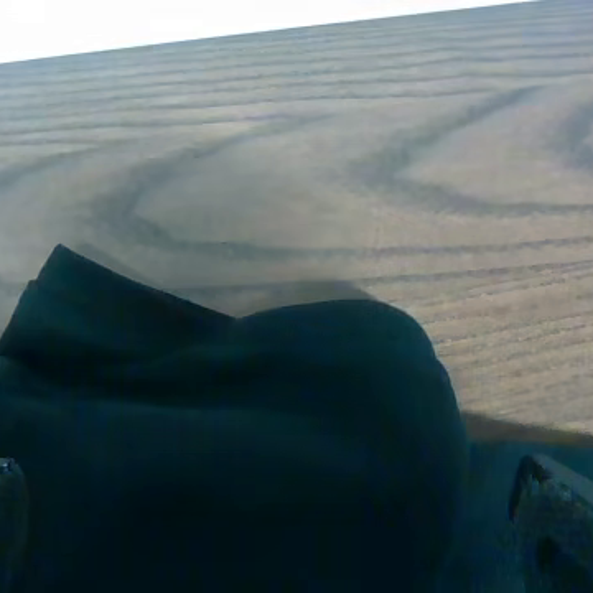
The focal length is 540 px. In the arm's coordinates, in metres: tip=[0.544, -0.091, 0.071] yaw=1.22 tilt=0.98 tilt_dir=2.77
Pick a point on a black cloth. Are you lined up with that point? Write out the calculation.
Black cloth: pixel (224, 396)
Where the gripper would land, going straight down: (247, 531)
Offset right in the image ≈ -0.008 m
Offset up in the image ≈ 0.041 m
Image right, in the arm's axes = (cos(yaw), sin(yaw)) = (cos(1.22), sin(1.22)) = (0.344, 0.939)
Image up, in the arm's axes = (-sin(yaw), cos(yaw)) = (-0.939, 0.344)
Move = offset right · image right + offset up · image up = -0.008 · (0.344, 0.939) + 0.041 · (-0.939, 0.344) = (-0.041, 0.007) m
Target = tip + move = (0.544, -0.091) + (-0.041, 0.007) = (0.503, -0.084) m
Length of the move = √((-0.041)² + 0.007²) = 0.042 m
Lined up (within 0.02 m)? 0.042 ≥ 0.02, so no
